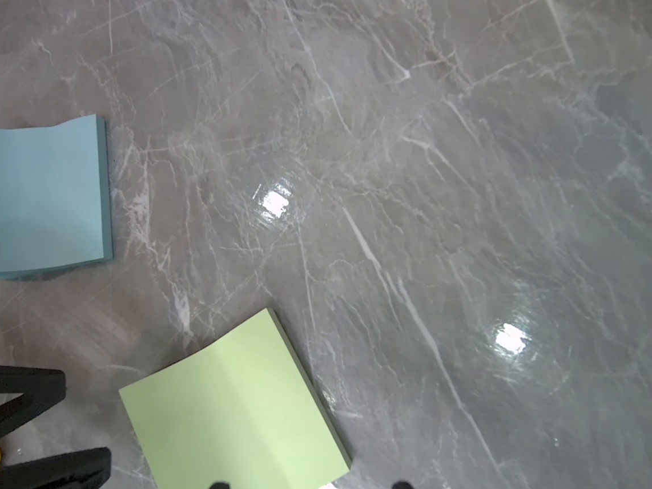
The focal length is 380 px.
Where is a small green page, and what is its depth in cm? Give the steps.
Location: (229, 419)
Edges: (154, 478), (314, 391)
Size in pixels = √((314 − 154)² + (478 − 391)²) = 182 px
Actual size ≈ 8.5 cm
Depth = focal length × actual size / size in pixels = 380 × 8.5 / 182 = 17.7 cm
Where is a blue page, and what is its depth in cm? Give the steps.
Location: (32, 174)
Edges: (26, 128), (36, 272)
Size in pixels = √((36 − 26)² + (272 − 128)²) = 144 px
Actual size ≈ 7.7 cm
Depth = focal length × actual size / size in pixels = 380 × 7.7 / 144 = 20.3 cm
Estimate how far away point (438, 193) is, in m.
0.17
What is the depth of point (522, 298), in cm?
16.4
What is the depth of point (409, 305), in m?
0.17
